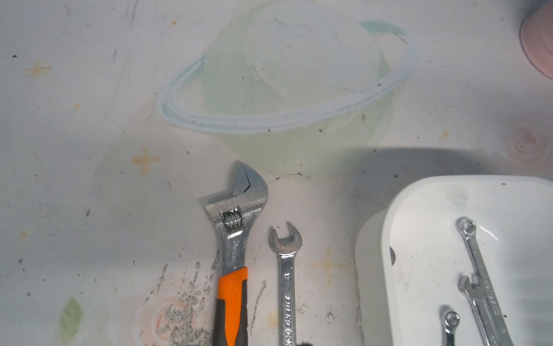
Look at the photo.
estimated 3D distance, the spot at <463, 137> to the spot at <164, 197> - 29.8 centimetres
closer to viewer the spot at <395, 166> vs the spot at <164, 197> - The spot at <164, 197>
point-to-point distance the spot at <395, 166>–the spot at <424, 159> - 3.2 centimetres
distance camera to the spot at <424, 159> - 27.9 centimetres
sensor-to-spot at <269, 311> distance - 21.1 centimetres
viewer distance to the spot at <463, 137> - 29.5 centimetres
